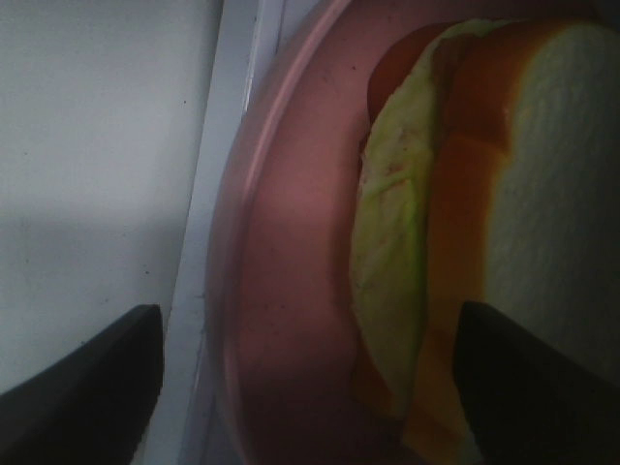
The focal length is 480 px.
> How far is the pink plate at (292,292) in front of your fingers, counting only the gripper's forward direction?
About 4.0cm.
